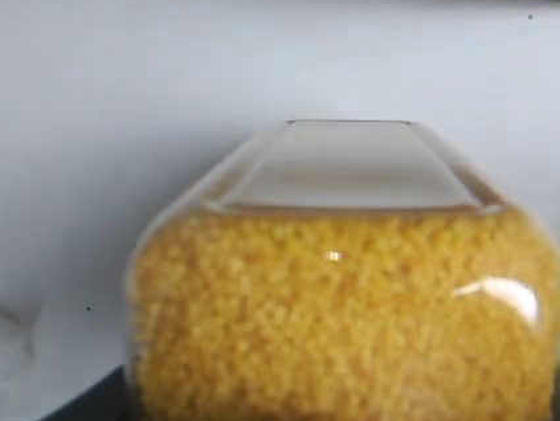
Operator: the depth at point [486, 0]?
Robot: around 24.0 cm
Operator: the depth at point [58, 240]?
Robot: around 25.6 cm
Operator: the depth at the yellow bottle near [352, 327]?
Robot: around 7.8 cm
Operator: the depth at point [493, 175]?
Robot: around 24.2 cm
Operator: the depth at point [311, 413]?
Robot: around 7.9 cm
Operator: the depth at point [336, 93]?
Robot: around 25.1 cm
